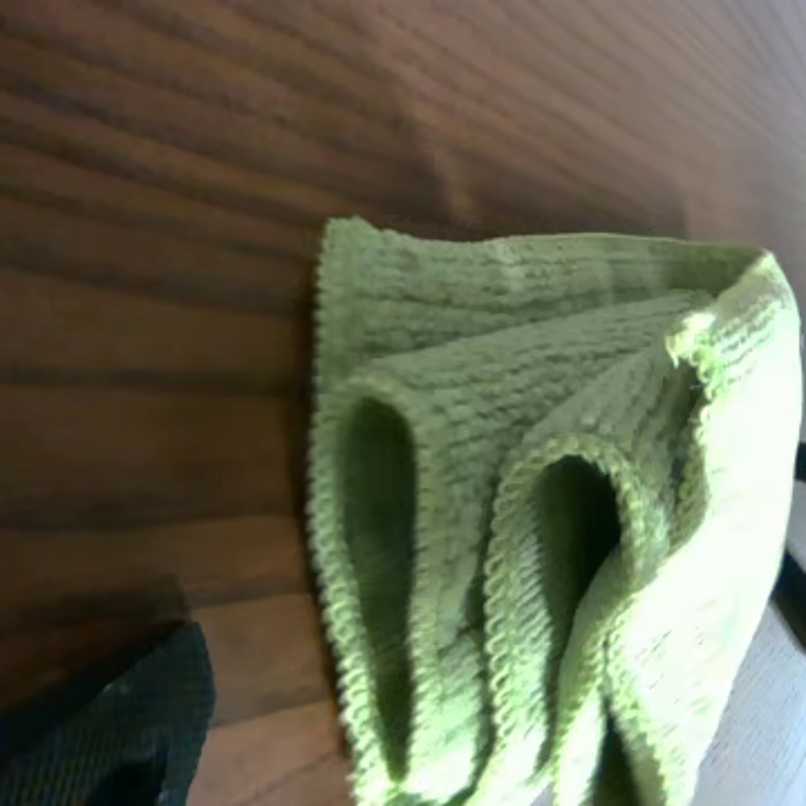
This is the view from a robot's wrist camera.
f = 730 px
Q: Is the cloth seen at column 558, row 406 within 1 centimeter of the gripper's line of approach?
A) Yes
B) No
A: B
Q: Along the direction of approach, how far does the cloth lie ahead of the tips?
A) 1.9 centimeters
B) 1.1 centimeters
C) 3.1 centimeters
A: C
